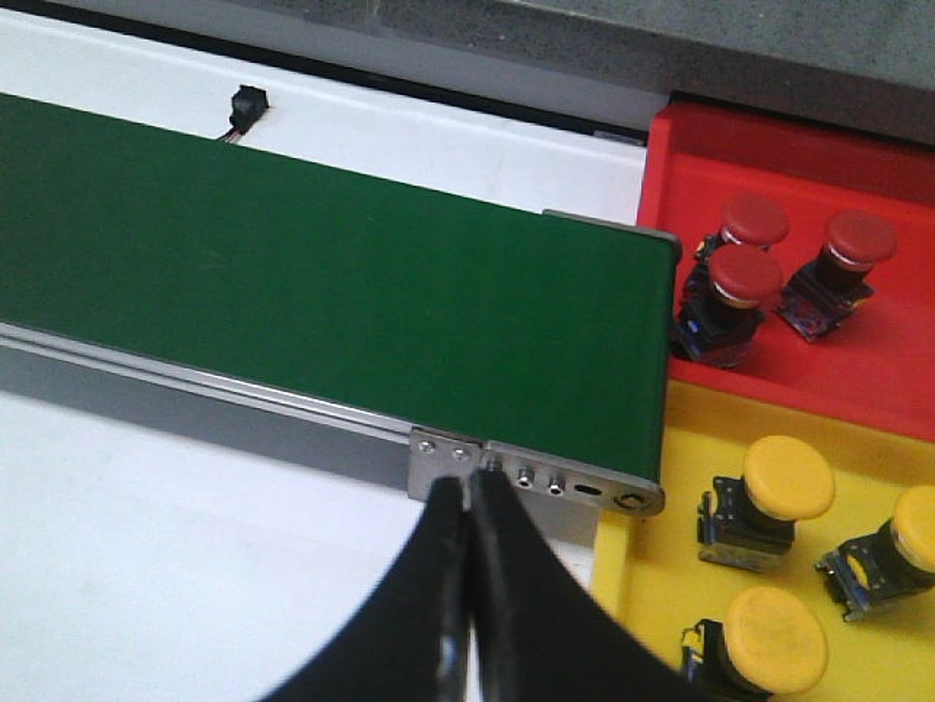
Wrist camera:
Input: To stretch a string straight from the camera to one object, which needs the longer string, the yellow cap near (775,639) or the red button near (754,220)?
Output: the red button
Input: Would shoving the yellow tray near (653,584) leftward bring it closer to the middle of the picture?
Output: yes
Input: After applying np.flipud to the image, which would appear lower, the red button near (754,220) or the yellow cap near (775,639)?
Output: the red button
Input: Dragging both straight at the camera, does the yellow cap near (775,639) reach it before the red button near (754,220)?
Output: yes
